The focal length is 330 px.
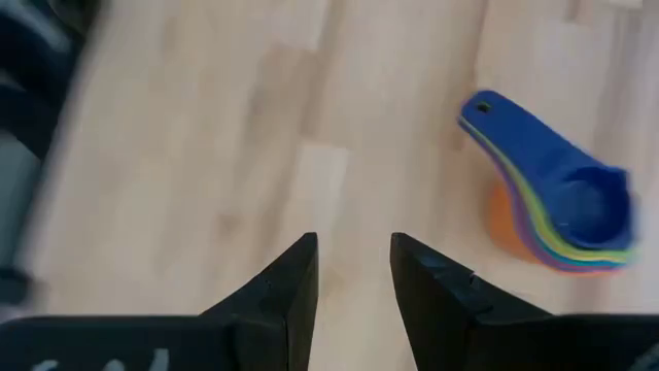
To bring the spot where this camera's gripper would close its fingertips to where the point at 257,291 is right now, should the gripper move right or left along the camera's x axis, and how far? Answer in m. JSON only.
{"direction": "left", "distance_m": 0.024}

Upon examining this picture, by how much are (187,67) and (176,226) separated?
0.138 metres

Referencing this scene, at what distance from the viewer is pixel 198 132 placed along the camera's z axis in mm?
285

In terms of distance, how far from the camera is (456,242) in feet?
0.910

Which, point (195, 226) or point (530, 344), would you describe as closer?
point (530, 344)

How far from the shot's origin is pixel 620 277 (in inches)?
10.84

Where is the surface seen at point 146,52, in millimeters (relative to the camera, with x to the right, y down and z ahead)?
(-157, -119, 291)

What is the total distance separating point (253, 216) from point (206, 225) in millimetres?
40

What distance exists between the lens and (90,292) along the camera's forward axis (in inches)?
10.74

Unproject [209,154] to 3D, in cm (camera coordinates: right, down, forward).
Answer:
(-9.9, -2.9, 28.3)

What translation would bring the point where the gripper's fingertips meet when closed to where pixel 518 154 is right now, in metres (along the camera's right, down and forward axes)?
(0.114, -0.040, 0.105)

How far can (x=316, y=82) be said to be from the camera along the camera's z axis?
0.948ft

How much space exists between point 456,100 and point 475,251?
130 mm

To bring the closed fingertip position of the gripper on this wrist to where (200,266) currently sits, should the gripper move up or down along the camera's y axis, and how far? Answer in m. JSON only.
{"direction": "down", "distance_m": 0.047}

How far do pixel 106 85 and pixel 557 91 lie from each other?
0.395 metres

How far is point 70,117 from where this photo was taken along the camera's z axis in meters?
0.285

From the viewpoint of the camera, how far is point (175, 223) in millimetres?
278

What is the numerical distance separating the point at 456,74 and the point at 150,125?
0.269 metres

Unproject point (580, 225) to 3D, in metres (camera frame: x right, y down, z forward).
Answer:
(0.169, 0.025, 0.219)

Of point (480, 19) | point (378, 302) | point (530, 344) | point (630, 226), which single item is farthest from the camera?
point (480, 19)

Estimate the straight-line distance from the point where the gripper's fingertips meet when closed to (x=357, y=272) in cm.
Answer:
17.4

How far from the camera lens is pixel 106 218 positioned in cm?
27.8

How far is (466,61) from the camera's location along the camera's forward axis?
29.1 centimetres

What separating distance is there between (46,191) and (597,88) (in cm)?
48.5

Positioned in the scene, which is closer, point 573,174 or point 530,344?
point 530,344

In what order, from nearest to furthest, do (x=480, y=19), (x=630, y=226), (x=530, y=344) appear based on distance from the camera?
1. (x=530, y=344)
2. (x=630, y=226)
3. (x=480, y=19)

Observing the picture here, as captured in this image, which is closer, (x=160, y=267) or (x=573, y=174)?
(x=573, y=174)
